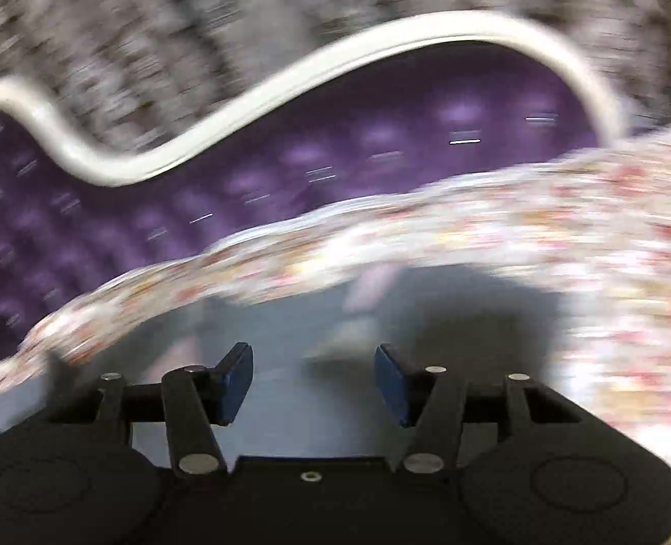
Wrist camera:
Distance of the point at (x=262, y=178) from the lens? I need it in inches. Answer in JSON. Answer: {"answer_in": 18}
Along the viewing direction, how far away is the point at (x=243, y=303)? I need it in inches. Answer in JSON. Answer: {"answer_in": 13}
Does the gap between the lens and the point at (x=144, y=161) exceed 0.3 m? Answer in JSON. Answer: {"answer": true}
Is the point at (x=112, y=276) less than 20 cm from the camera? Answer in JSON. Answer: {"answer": false}
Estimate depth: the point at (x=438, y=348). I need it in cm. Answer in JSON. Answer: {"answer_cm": 22}
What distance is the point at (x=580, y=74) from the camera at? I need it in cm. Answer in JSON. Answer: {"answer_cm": 34}
